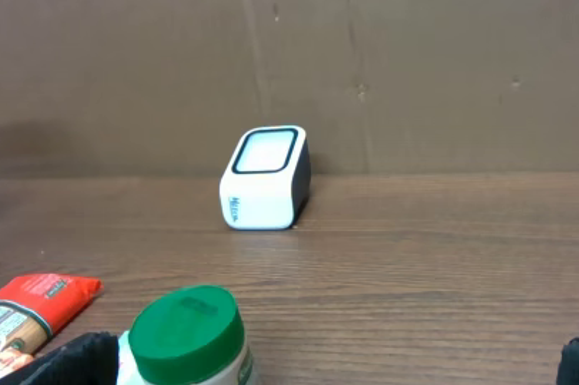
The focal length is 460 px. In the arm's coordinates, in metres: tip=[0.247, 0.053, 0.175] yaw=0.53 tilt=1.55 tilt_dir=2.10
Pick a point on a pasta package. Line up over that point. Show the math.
Pasta package: pixel (22, 314)
Going straight down, the gripper lands: below the picture
Gap right in the picture ≈ -0.300 m
Gap up in the picture ≈ 0.238 m
Picture right, in the arm's axes = (cos(yaw), sin(yaw)) = (cos(0.53), sin(0.53)) = (0.863, 0.506)
Picture up, in the arm's axes = (-sin(yaw), cos(yaw)) = (-0.506, 0.863)
Move = gap right × picture right + gap up × picture up = -0.300 × (0.863, 0.506) + 0.238 × (-0.506, 0.863) = (-0.379, 0.054) m
Target = tip + move = (0.247, 0.053) + (-0.379, 0.054) = (-0.132, 0.107) m
Length of the move = √((-0.379)² + 0.054²) = 0.383 m
Lined up already (within 0.02 m)? 0.383 ≥ 0.02, so no
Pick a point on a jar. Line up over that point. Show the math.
Jar: pixel (187, 335)
Going straight down, the gripper lands: below the picture
Gap right in the picture ≈ -0.104 m
Gap up in the picture ≈ 0.133 m
Picture right, in the arm's axes = (cos(yaw), sin(yaw)) = (cos(0.53), sin(0.53)) = (0.863, 0.506)
Picture up, in the arm's axes = (-sin(yaw), cos(yaw)) = (-0.506, 0.863)
Move = gap right × picture right + gap up × picture up = -0.104 × (0.863, 0.506) + 0.133 × (-0.506, 0.863) = (-0.157, 0.062) m
Target = tip + move = (0.247, 0.053) + (-0.157, 0.062) = (0.090, 0.115) m
Length of the move = √((-0.157)² + 0.062²) = 0.169 m
Lined up already (within 0.02 m)? 0.169 ≥ 0.02, so no
